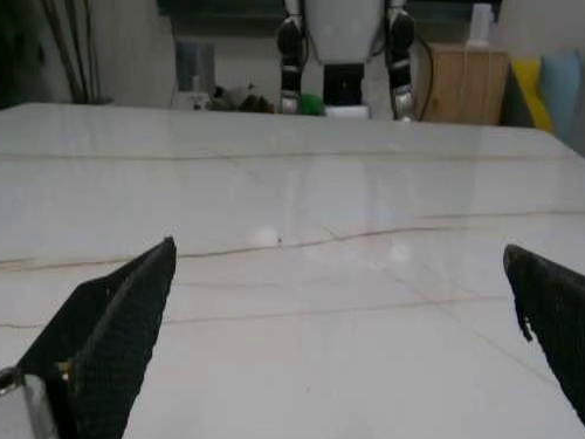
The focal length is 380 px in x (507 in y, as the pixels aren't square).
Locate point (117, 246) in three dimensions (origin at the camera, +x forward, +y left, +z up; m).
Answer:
(0.440, 0.204, -0.024)

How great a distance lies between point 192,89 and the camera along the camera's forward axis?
205.9 centimetres

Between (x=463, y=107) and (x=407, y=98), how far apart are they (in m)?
1.290

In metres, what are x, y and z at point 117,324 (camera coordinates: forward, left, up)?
(0.085, 0.040, -0.018)

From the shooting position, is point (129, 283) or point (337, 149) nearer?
point (129, 283)

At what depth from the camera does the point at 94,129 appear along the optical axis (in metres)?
0.847

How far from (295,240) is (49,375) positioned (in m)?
0.383

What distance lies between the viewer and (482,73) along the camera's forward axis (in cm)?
206.1

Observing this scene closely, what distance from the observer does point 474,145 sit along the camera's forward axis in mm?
754

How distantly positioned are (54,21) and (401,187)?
2.501 m

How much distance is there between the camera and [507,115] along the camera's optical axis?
7.161 ft

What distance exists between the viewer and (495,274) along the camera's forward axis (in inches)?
15.44

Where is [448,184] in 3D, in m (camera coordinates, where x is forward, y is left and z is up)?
(0.590, -0.245, 0.041)

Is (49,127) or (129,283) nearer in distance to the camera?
(129,283)

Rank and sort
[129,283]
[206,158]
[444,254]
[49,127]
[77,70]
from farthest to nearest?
[77,70] → [49,127] → [206,158] → [444,254] → [129,283]

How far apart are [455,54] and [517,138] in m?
1.435

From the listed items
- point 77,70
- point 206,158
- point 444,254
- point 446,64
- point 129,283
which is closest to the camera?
point 129,283

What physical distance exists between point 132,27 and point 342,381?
2763 millimetres

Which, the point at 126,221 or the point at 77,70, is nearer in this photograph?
the point at 126,221

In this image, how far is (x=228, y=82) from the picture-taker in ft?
8.482

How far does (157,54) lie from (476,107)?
6.697ft

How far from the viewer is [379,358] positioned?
29.7 centimetres

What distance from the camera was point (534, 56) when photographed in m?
2.220
